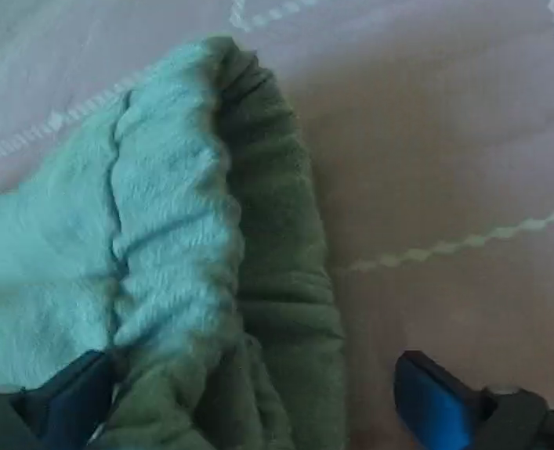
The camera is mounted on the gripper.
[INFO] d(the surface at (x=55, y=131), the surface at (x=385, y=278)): 29.2cm.
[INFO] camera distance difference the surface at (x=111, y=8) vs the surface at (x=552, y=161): 29.7cm.
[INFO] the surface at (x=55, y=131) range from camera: 39.1cm.
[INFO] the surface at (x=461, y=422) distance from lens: 10.1cm.
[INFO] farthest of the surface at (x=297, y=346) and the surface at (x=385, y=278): The surface at (x=385, y=278).
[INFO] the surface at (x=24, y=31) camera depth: 61.3cm.
